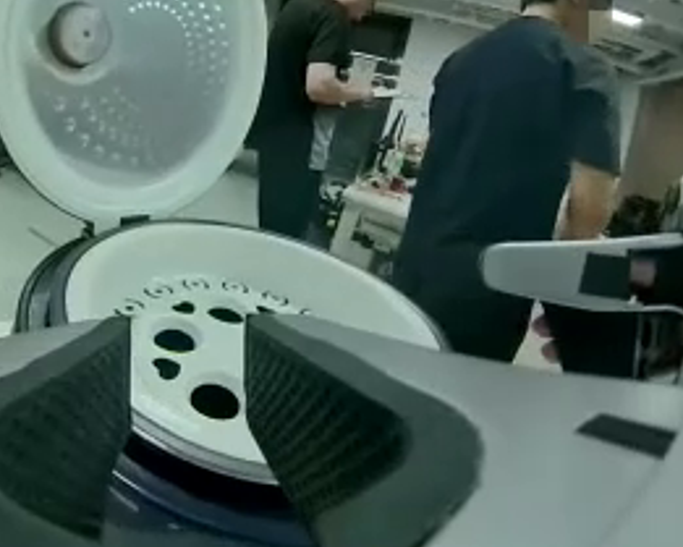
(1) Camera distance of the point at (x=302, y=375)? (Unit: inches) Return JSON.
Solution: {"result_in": 4.1}
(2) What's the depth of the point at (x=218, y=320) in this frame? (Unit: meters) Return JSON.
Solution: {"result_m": 0.267}
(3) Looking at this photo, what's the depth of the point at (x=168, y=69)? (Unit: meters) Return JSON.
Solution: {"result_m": 0.255}
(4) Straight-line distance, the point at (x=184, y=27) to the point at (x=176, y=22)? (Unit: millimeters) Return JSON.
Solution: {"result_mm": 10}
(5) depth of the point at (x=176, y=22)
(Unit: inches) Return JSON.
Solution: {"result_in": 9.4}
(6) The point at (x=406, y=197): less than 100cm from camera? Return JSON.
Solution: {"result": false}
